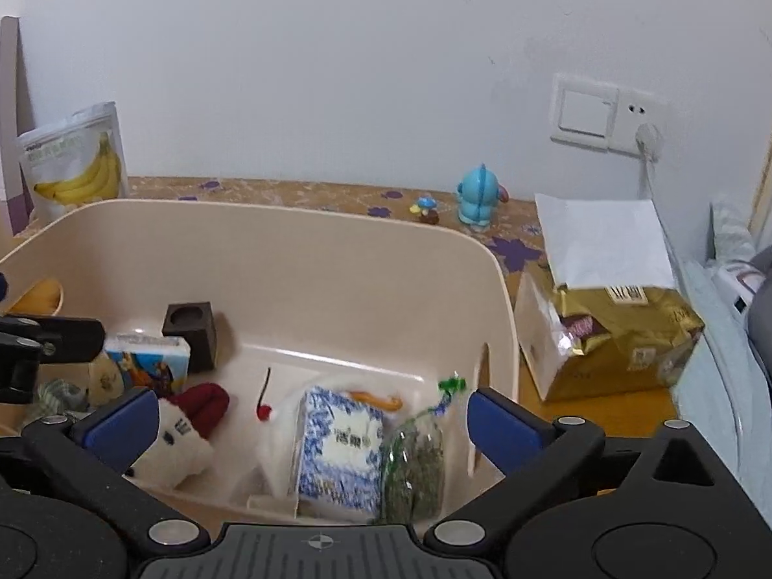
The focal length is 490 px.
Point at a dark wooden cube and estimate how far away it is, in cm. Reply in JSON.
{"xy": [193, 330], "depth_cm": 32.4}
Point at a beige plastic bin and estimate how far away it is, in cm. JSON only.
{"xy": [325, 246], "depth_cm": 31.4}
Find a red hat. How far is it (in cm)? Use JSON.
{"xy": [207, 405], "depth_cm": 30.1}
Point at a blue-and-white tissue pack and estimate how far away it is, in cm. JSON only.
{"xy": [341, 450], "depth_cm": 23.3}
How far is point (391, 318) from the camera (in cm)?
32.6
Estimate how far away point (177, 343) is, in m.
0.308
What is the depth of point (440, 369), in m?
0.319
